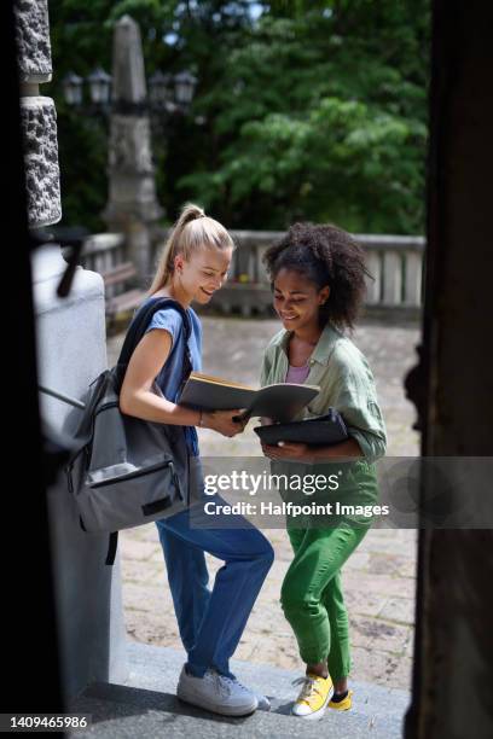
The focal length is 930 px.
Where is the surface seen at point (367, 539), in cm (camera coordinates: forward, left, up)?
(576, -75, -106)

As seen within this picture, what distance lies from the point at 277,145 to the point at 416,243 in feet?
10.8

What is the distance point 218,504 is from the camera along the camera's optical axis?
3.20 meters

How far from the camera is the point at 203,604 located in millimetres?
3559

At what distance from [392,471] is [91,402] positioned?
230cm

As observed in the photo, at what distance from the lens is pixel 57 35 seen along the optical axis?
1548cm

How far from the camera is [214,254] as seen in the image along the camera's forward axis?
316cm

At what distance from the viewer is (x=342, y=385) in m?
3.18

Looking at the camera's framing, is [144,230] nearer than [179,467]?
No

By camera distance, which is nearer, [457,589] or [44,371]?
[457,589]

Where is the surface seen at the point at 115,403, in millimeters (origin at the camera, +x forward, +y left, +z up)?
(3053, 432, -113)

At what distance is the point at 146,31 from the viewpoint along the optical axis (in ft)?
51.2

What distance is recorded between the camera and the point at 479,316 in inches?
59.3

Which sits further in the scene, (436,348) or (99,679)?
(99,679)

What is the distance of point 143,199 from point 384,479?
29.3 feet

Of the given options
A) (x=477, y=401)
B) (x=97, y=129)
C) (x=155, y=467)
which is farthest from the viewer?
(x=97, y=129)

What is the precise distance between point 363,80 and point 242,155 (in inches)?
81.5

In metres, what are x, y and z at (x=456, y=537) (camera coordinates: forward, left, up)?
(1.61, -0.36, -0.29)

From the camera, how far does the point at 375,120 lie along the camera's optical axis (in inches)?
509

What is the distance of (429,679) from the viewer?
65.7 inches

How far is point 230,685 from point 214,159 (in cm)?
1353

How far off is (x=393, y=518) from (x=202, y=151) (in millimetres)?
11650

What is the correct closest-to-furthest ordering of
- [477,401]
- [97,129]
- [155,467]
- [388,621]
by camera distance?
[477,401]
[155,467]
[388,621]
[97,129]
